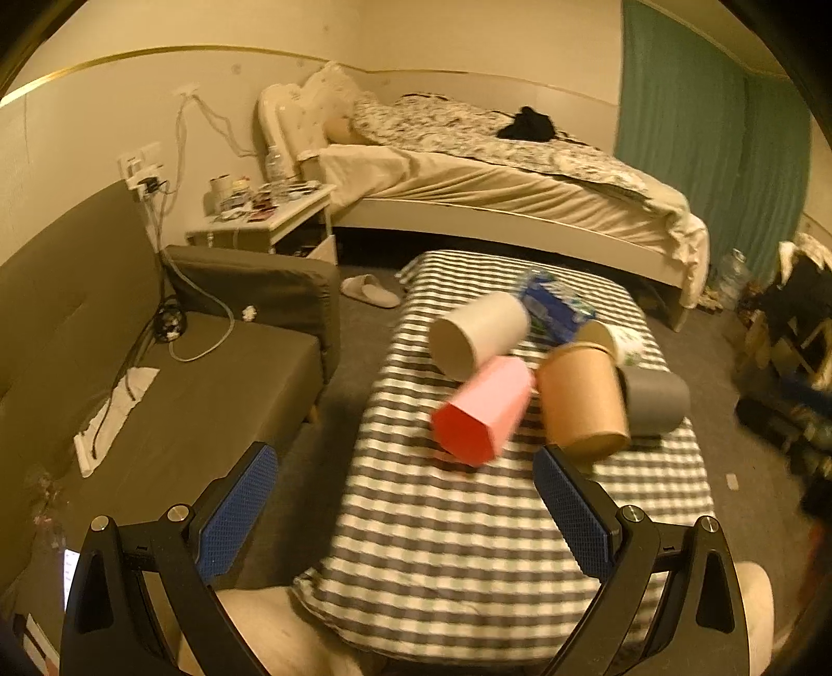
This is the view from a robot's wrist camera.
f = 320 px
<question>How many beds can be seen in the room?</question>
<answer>There is one bed in the room.</answer>
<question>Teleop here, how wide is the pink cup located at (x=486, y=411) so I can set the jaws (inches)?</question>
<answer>Approximately 2.3 inches.</answer>
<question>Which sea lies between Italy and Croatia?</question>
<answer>The Adriatic Sea lies between Italy and Croatia.</answer>
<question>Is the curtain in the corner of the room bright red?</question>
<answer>No, the curtain is a blue-green colour.</answer>
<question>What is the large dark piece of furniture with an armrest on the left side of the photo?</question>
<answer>A sofa</answer>
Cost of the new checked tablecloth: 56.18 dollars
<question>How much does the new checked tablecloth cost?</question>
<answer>The new checked tablecloth costs 56.18 dollars.</answer>
